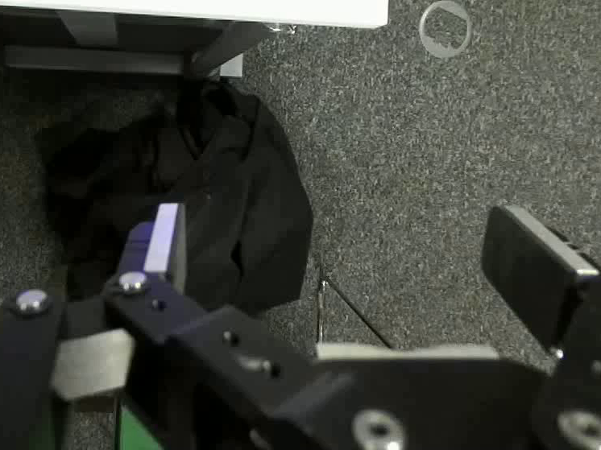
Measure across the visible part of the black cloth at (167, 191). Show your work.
Actual size ≈ 55.4 cm
Endpoints: (49, 182), (309, 204)
Size in pixels = √((309 − 49)² + (204 − 182)²) = 261 px
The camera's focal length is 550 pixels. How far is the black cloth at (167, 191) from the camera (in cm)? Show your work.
Depth = focal length × actual size ÷ size in pixels = 550 × 55.4 ÷ 261 = 116.7 cm
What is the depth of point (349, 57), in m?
1.325
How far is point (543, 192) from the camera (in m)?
1.438
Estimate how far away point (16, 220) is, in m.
1.203
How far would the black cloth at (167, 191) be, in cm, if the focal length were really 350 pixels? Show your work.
Depth = focal length × actual size ÷ size in pixels = 350 × 55.4 ÷ 261 = 74.3 cm
